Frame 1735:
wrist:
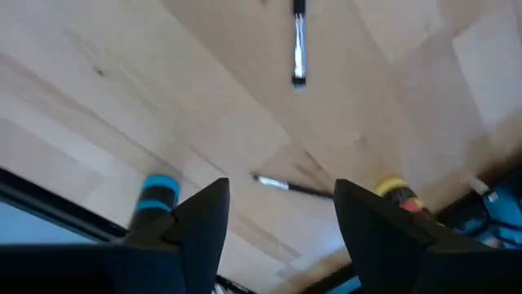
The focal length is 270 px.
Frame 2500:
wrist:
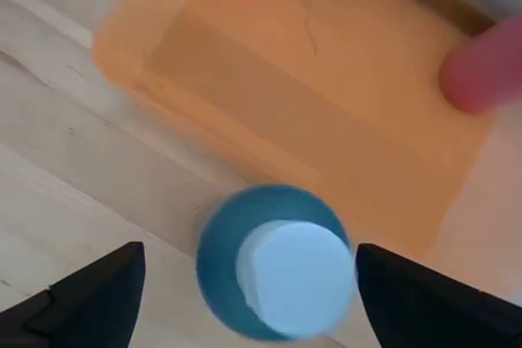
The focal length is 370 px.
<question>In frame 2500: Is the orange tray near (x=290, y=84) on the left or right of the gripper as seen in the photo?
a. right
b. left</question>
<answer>a</answer>
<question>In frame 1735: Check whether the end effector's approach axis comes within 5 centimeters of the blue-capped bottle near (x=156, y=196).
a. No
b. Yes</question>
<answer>a</answer>
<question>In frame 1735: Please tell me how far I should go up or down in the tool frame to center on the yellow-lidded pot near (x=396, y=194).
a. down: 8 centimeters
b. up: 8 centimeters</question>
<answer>a</answer>
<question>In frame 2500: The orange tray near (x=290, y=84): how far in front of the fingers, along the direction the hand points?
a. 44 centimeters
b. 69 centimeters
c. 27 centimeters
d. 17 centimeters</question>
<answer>d</answer>
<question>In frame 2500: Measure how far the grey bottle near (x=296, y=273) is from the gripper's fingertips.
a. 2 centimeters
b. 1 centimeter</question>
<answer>a</answer>
